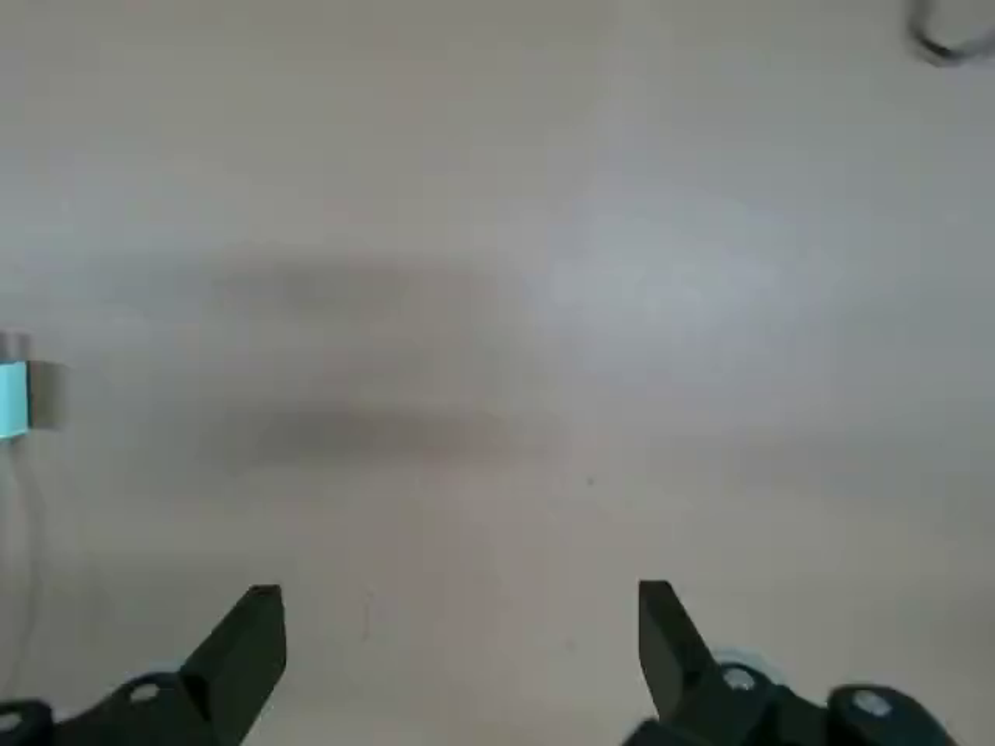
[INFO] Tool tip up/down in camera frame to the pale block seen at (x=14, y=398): Up
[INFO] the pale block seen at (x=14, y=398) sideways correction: 269 millimetres to the left
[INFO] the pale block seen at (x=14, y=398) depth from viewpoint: 341 millimetres
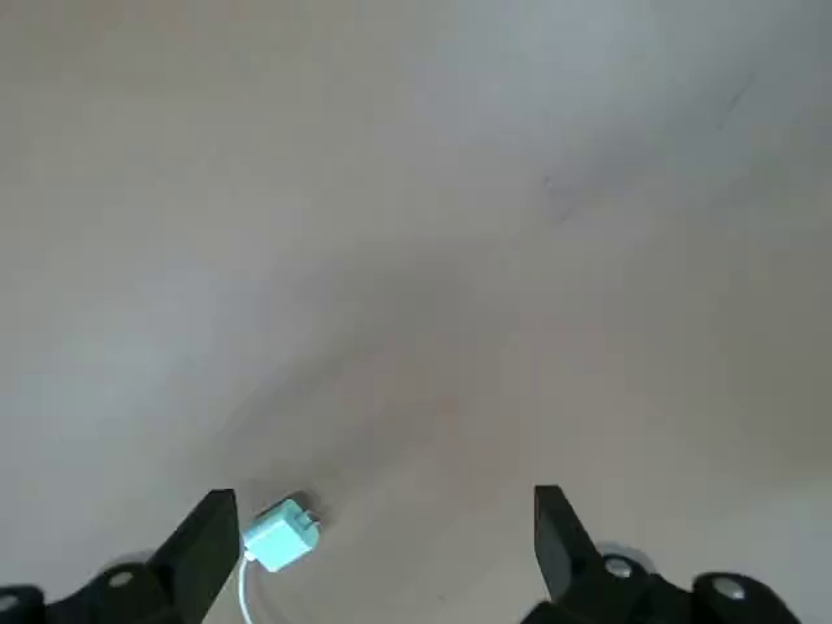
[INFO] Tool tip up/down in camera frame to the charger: Down
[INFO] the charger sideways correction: 100 millimetres to the left
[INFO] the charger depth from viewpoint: 397 millimetres
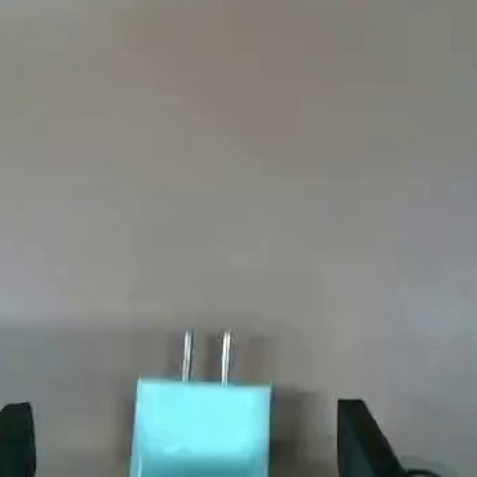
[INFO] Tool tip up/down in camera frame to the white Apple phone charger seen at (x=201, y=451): Down
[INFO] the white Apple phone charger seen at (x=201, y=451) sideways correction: 3 millimetres to the right
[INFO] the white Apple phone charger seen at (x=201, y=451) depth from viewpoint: 154 millimetres
